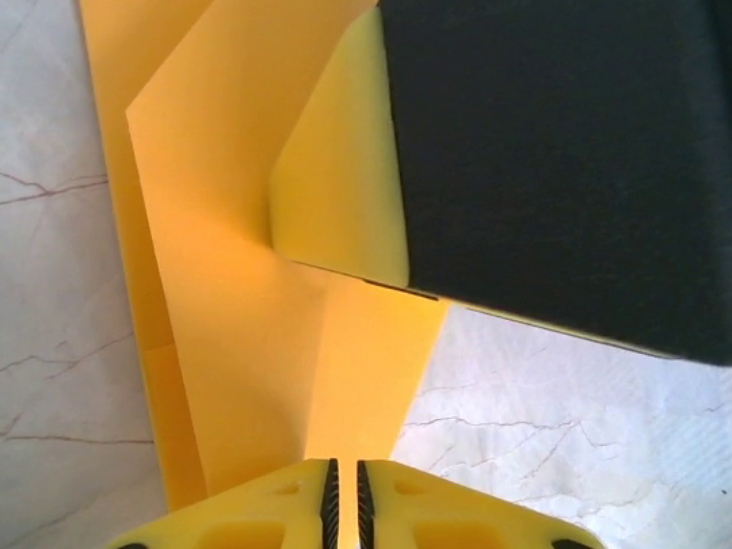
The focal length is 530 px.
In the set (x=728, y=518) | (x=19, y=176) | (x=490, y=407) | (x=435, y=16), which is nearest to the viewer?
(x=435, y=16)

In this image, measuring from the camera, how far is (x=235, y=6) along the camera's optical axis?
0.107 meters

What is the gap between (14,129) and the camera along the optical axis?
85mm

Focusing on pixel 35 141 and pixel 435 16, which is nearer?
pixel 435 16

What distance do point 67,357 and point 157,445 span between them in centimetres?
2.3

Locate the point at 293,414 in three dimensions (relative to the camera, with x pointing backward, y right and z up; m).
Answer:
(-0.110, -0.015, -0.029)

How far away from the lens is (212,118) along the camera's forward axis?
10.0 cm

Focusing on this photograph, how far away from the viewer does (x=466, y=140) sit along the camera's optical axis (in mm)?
62

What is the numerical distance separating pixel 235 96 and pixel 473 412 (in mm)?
114

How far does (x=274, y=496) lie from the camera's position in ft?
0.241

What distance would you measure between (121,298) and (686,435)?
30.7cm

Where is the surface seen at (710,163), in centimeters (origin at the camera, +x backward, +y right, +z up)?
(-5.3, 3.4, 1.1)

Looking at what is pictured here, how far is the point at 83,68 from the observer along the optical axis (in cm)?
9.3

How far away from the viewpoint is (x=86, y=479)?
0.088 m

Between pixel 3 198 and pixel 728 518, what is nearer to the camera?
pixel 3 198

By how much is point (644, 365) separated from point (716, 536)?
0.143 metres

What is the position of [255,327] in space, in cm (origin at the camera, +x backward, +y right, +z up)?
(-10.4, -2.2, -1.0)

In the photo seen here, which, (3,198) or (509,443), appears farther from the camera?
(509,443)

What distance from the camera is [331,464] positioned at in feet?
0.282

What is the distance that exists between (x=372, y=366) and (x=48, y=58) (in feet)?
0.294

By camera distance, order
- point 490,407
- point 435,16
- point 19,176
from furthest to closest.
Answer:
point 490,407 → point 19,176 → point 435,16

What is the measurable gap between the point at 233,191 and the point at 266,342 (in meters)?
0.030

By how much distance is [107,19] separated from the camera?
0.096 meters
